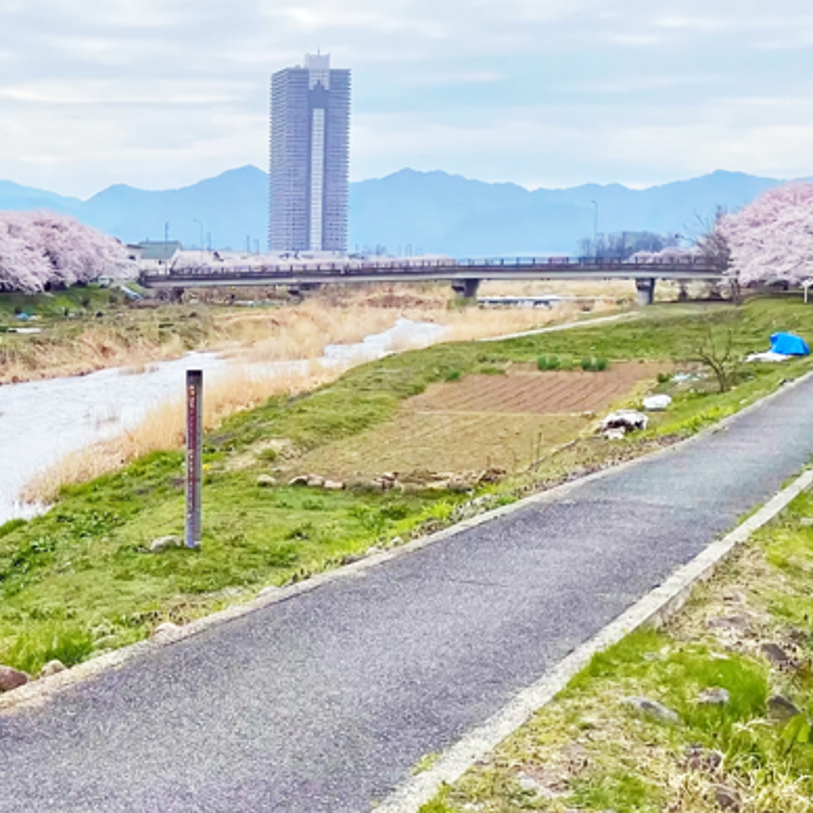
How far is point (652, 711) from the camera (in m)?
8.008
